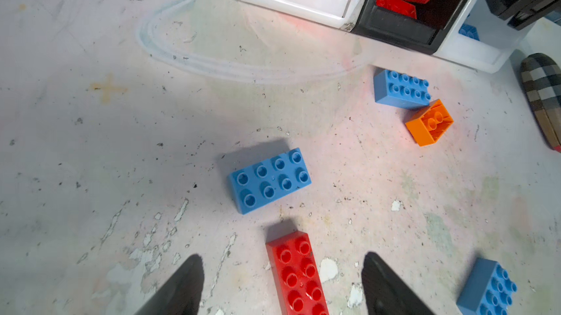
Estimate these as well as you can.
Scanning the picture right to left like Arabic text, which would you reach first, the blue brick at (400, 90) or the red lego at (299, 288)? the blue brick
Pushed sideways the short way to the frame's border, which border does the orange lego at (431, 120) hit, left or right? right
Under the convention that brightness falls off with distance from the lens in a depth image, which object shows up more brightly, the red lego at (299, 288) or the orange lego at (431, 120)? the red lego
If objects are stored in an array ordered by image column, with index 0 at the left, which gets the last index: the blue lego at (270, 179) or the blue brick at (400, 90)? the blue brick
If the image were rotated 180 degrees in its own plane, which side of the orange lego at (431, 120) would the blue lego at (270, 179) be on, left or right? right
